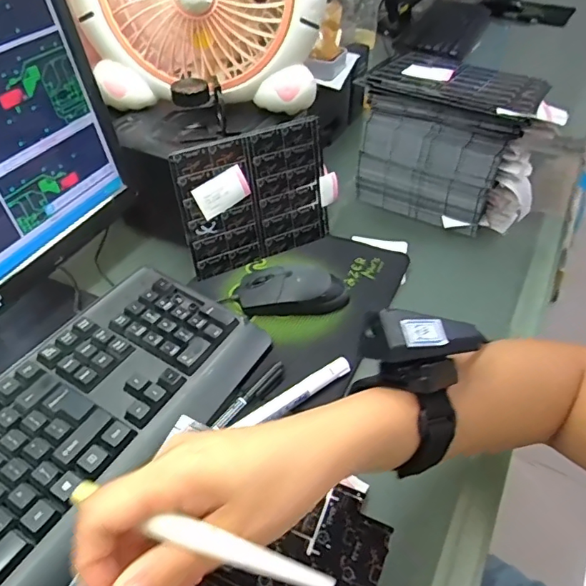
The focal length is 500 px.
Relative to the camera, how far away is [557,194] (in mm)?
750

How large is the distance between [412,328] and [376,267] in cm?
29.6

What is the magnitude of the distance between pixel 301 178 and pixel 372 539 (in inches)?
15.23

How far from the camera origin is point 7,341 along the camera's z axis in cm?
48.5

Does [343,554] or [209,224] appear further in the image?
[209,224]

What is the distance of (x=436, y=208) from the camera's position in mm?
642

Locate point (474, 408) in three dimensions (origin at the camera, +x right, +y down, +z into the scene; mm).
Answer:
(118, 75, 322)

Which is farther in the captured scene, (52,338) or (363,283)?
(363,283)

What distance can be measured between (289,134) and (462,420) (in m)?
0.353

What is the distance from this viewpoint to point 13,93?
1.346 feet

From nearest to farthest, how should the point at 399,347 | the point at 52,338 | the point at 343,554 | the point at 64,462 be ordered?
the point at 399,347, the point at 343,554, the point at 64,462, the point at 52,338

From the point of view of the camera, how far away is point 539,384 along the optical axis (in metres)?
0.328

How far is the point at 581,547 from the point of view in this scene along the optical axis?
3.315ft

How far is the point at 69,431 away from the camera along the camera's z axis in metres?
0.380

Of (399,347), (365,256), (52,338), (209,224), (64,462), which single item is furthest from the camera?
(365,256)

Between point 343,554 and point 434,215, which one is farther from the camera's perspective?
point 434,215

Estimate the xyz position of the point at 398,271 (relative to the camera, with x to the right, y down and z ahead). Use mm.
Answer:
(121, -24, 573)

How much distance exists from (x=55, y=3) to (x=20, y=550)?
1.406ft

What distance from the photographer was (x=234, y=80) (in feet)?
1.824

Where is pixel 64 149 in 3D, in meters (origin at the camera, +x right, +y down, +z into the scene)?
(-0.214, -0.134, 0.466)

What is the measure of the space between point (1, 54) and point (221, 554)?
0.406 meters

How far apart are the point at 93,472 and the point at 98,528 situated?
0.158 m

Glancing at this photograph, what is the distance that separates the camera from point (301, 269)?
1.710ft
